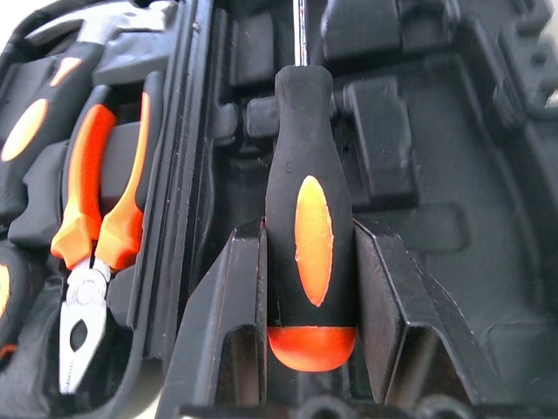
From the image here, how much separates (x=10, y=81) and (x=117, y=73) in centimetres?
8.3

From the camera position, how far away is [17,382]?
13.3cm

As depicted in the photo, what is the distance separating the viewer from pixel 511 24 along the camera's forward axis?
0.125 meters

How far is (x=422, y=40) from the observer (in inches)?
5.95

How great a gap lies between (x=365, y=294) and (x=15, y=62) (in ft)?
0.861

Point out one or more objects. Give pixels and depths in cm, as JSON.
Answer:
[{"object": "screwdriver", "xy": [308, 218], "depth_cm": 7.7}]

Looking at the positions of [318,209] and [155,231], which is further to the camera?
[155,231]

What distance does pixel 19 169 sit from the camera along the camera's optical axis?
0.571 ft

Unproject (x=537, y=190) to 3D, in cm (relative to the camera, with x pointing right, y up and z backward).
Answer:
(8.6, 0.7, -11.3)

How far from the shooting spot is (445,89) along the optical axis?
0.477 feet

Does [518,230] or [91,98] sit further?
[91,98]

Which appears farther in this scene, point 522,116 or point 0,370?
point 0,370

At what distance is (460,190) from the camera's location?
130 mm

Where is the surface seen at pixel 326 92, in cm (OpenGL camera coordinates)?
(1.3, 3.2, -9.4)

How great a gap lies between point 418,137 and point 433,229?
0.040 metres

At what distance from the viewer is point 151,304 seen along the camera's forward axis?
0.409 feet

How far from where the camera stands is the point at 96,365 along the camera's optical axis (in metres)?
0.128

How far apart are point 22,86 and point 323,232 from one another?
0.226 m
